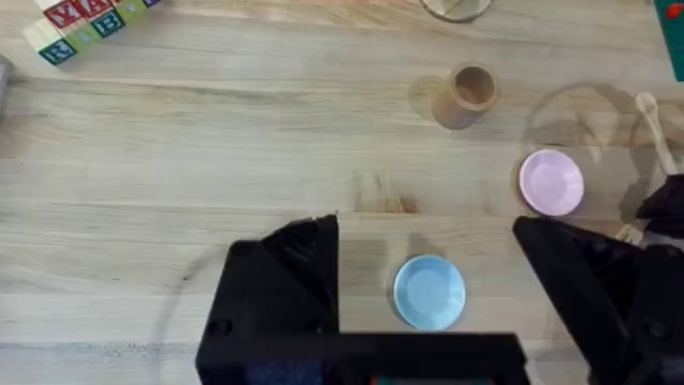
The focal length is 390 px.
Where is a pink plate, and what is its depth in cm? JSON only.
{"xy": [553, 181], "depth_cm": 46.2}
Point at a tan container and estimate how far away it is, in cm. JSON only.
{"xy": [467, 94], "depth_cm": 44.4}
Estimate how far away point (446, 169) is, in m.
0.456
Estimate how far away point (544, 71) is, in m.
0.494
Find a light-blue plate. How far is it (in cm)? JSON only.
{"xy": [428, 289], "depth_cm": 42.4}
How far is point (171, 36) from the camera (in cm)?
45.0
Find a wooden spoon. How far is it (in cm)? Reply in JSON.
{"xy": [651, 116], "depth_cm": 49.4}
